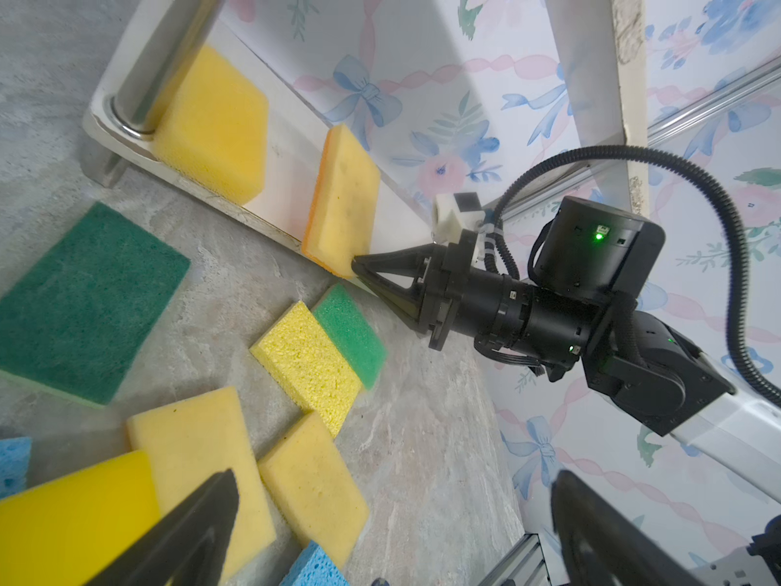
Query: Asked which side of the bright yellow sponge at pixel (295, 350) the green sponge at pixel (60, 336) is on, which answer would be a lie, left or right?
Result: right
Query: Explaining to a person looking back at the camera: is the bright yellow sponge at pixel (295, 350) on their right or left relative to the green sponge at pixel (60, 336)?
Result: left
